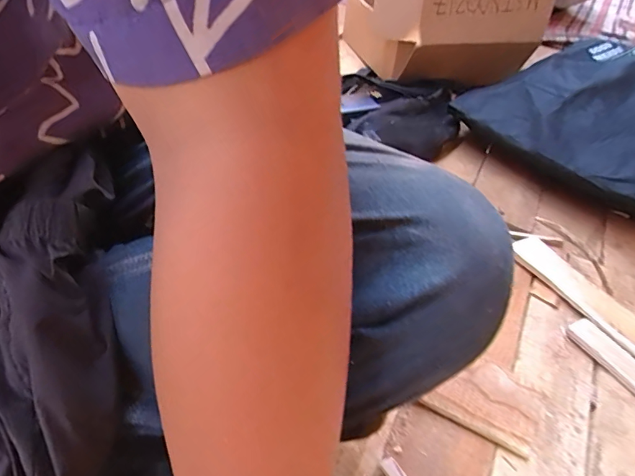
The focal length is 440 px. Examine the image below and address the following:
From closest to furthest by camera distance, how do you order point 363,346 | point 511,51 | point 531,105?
1. point 363,346
2. point 531,105
3. point 511,51

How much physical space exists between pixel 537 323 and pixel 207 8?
49.9 cm

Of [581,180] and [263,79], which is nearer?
[263,79]

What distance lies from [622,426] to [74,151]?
1.654ft

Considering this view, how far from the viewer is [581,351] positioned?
471mm

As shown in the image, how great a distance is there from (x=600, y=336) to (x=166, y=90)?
517 millimetres

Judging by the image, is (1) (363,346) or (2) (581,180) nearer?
(1) (363,346)

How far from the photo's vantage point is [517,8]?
29.00 inches

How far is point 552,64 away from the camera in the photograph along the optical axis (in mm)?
697

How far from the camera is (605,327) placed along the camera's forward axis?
491 mm

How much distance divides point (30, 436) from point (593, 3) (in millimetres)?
1618

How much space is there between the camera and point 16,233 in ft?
0.633

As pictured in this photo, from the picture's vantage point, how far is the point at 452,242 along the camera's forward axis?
0.634ft

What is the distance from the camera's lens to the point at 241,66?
0.357 ft

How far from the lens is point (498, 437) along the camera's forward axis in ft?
1.287

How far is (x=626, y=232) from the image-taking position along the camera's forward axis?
24.23 inches

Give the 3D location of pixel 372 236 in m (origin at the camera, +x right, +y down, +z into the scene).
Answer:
(0.024, -0.001, 0.200)

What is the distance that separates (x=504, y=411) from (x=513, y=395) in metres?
0.020

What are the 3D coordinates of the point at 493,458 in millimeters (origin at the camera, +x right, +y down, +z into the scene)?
(148, 188, 384)

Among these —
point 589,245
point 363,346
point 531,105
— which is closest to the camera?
point 363,346

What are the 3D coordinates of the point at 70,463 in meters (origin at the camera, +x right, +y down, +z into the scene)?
(-0.115, 0.104, 0.194)

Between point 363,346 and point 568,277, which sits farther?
point 568,277

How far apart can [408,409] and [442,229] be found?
26.7 cm
